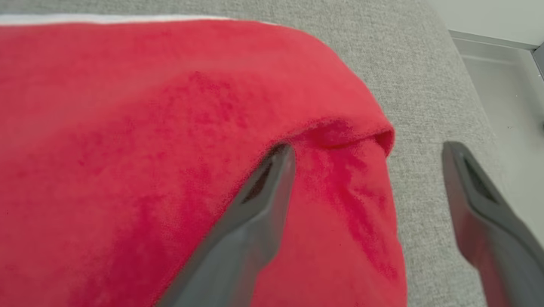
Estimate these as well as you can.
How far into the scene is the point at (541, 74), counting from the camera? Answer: 69.3 cm
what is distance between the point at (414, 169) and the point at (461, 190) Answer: 9.3 cm
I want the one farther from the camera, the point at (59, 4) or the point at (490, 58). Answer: the point at (490, 58)
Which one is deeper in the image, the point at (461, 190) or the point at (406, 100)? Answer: the point at (406, 100)
